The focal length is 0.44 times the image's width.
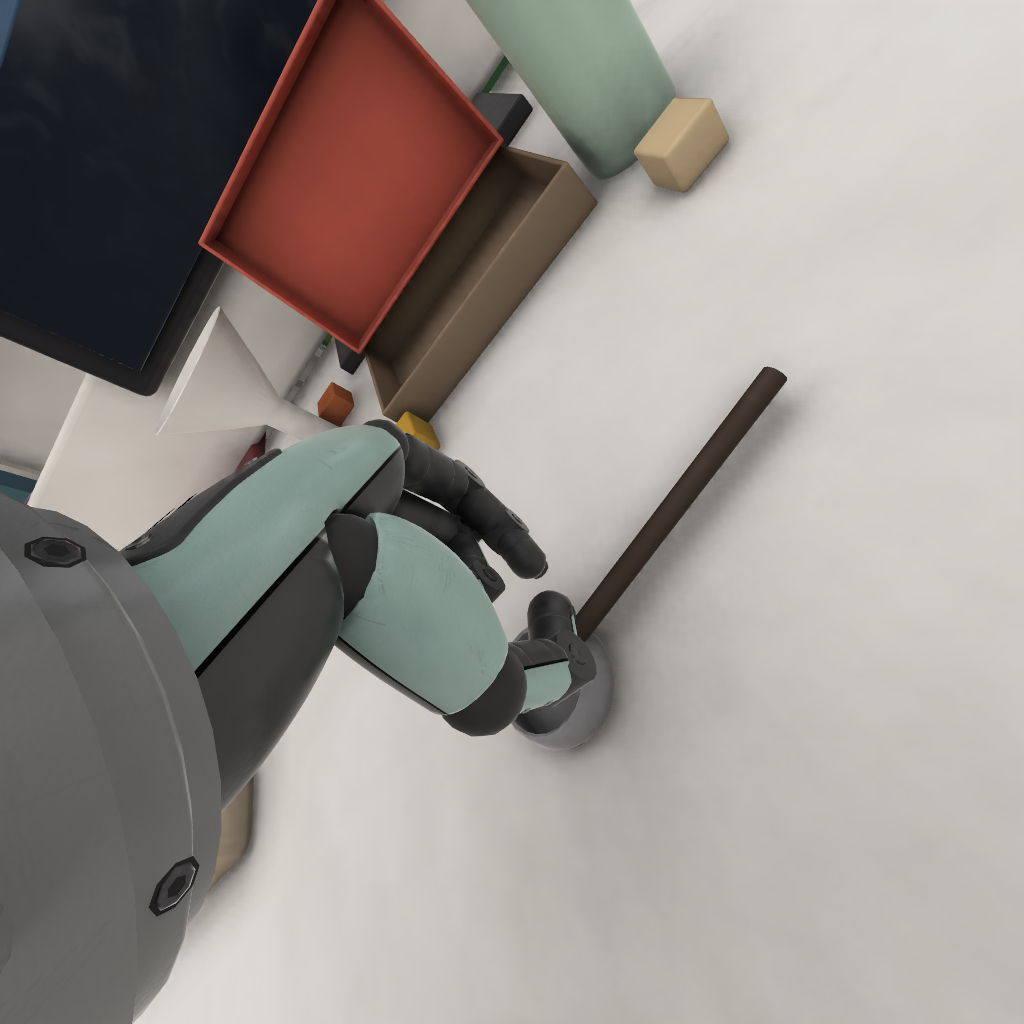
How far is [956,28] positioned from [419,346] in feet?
1.03

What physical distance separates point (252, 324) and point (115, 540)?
36.3 cm

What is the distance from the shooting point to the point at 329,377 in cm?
53.9

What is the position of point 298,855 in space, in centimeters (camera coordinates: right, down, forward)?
(-11.6, 18.6, 25.7)

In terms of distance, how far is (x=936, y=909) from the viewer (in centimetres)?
9.6

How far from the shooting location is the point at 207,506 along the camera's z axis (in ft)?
0.22

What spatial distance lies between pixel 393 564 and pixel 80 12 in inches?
20.43

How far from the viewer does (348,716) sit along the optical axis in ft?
0.89

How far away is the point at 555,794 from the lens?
16.4cm

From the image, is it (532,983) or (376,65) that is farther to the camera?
(376,65)

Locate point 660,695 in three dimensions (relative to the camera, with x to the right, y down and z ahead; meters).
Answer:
(0.047, 0.058, 0.151)

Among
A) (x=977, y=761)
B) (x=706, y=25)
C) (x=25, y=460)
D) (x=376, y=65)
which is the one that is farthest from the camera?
(x=25, y=460)

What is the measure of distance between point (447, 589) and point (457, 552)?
2.42 inches

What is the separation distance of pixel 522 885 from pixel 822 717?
0.372ft

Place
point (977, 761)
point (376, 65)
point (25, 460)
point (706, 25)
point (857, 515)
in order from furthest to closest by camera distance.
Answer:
point (25, 460) → point (376, 65) → point (706, 25) → point (857, 515) → point (977, 761)

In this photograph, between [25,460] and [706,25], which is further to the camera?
[25,460]

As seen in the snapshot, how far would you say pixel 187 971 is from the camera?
29.7 centimetres

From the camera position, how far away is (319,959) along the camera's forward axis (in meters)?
0.22

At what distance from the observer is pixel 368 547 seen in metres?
0.08

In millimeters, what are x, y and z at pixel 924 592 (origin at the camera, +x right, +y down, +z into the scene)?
(100, 19, 115)

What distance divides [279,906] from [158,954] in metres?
0.29

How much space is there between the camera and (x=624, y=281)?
234 mm

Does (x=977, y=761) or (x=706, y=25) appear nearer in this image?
(x=977, y=761)
